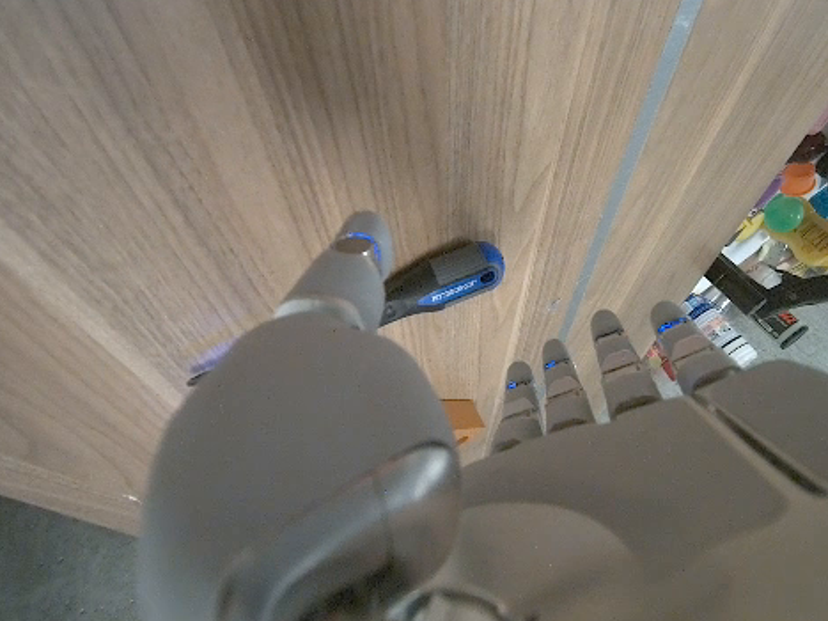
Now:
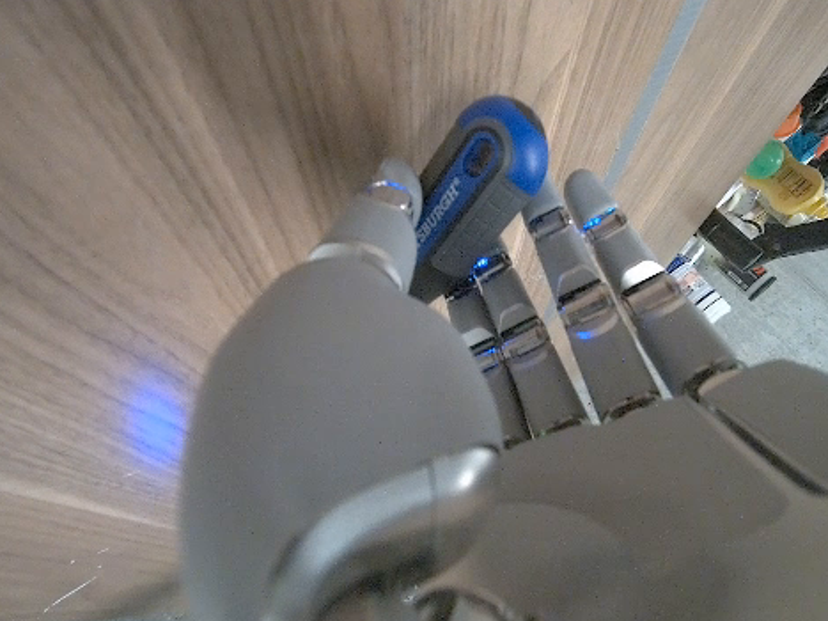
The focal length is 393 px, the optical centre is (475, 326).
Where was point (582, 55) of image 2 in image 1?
[560, 164]
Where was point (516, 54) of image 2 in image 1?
[514, 168]
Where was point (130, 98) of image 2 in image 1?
[312, 206]
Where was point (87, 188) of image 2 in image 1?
[283, 247]
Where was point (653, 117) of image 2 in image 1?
[628, 195]
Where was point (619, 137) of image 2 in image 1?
[601, 209]
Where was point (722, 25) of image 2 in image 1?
[671, 136]
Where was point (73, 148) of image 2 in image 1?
[283, 228]
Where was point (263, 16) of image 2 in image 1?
[375, 167]
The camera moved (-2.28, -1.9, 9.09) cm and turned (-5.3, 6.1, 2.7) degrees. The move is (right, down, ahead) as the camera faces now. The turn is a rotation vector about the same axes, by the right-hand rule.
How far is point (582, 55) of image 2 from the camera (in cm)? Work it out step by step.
Match in image 1: (560, 164)
Lens distortion: small, but non-square pixels can throw off triangulation
Depth ≈ 17.7 cm
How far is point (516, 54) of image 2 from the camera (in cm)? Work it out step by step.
Match in image 1: (514, 168)
Lens distortion: small, but non-square pixels can throw off triangulation
Depth ≈ 15.6 cm
